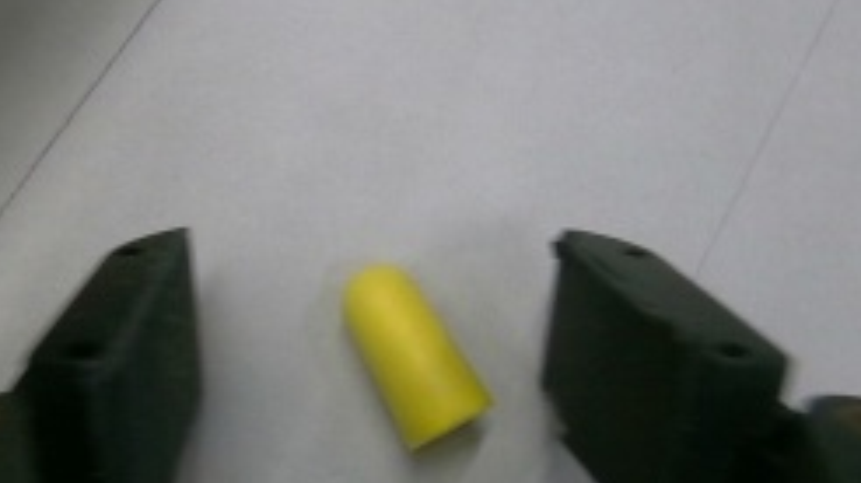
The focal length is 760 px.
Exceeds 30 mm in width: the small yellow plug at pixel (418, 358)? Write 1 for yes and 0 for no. 0
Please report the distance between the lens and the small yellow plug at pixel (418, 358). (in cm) Approximately 9.7 cm
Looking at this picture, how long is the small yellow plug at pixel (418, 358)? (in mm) Approximately 24 mm
